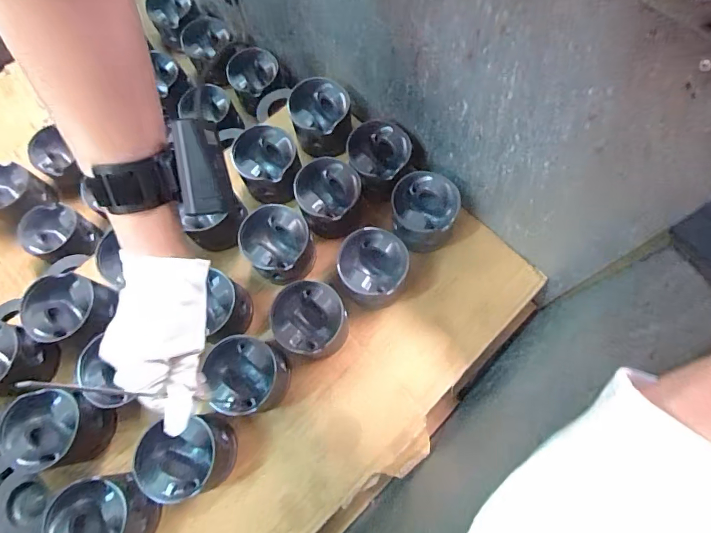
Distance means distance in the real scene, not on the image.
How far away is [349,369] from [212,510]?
22.8 cm

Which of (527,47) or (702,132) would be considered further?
(527,47)

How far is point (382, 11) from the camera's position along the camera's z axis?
456 millimetres

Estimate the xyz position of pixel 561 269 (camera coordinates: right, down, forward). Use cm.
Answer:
(26.7, 0.4, 52.8)

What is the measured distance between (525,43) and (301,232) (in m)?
0.33

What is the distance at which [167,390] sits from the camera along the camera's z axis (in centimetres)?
34.1

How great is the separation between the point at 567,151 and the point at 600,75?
0.290 ft

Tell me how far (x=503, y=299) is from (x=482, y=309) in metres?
0.03

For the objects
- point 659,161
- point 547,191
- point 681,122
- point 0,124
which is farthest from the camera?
point 0,124

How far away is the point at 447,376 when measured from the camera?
1.731 feet

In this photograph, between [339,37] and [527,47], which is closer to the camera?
[527,47]

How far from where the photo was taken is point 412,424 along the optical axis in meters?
0.51

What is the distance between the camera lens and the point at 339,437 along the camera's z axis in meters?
0.51

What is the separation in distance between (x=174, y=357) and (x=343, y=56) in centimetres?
45.7

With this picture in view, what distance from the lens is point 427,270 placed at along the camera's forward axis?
58.9 centimetres

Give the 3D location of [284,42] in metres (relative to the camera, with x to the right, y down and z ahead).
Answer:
(-0.115, -0.367, 0.689)

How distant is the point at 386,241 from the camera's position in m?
0.53

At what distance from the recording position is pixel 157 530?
1.603ft

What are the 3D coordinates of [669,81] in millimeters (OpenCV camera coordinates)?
(215, -126, 277)

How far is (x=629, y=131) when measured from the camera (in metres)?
0.32

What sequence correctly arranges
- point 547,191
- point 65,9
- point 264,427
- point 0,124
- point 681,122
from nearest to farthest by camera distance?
point 65,9
point 681,122
point 547,191
point 264,427
point 0,124

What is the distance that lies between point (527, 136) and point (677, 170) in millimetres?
140

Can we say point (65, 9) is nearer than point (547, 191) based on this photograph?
Yes
